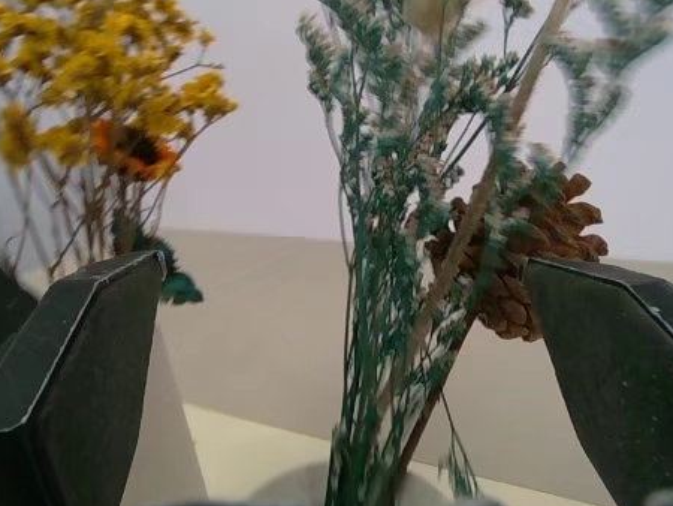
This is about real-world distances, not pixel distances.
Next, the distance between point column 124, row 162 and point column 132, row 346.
roughly 13.7 centimetres

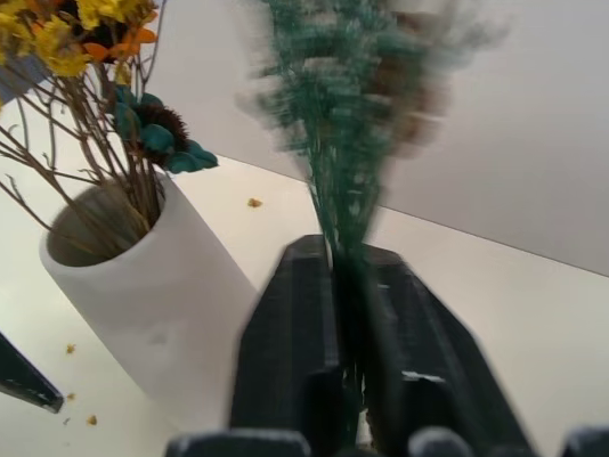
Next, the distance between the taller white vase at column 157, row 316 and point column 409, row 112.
roughly 15.0 centimetres

